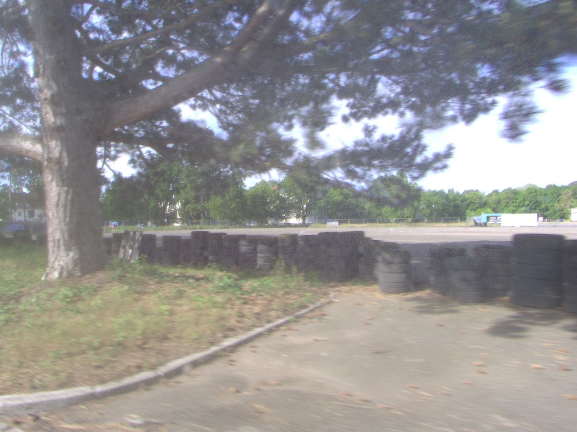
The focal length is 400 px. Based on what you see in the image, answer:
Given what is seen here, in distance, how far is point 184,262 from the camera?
1309 cm

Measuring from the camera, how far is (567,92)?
157 inches

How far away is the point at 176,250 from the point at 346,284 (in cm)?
665

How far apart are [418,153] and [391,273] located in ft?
14.9

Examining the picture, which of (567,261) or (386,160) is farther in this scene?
(386,160)

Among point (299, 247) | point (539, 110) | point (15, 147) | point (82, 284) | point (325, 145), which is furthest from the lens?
point (299, 247)

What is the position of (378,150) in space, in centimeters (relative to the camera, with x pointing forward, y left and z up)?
(1164, -249, 176)

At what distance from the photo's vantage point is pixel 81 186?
6.72 m

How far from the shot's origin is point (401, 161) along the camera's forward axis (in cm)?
1001

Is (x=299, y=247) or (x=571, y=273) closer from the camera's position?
(x=571, y=273)

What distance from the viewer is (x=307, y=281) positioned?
370 inches

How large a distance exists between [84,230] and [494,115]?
20.5ft

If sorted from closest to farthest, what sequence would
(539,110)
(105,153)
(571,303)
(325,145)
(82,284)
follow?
1. (539,110)
2. (325,145)
3. (82,284)
4. (571,303)
5. (105,153)

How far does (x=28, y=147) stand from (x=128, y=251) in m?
6.22

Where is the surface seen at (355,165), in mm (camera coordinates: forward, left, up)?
(10377, -1654, 1230)

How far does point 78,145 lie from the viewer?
668 centimetres

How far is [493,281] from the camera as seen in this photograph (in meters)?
7.52

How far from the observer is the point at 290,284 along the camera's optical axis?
799 cm

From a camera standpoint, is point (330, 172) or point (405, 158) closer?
point (330, 172)

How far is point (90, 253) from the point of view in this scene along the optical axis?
6760 millimetres

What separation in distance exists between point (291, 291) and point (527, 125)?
435 cm

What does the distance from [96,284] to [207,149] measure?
12.0 feet

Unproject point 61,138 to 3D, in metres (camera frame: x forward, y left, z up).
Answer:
(6.56, 3.88, 1.27)
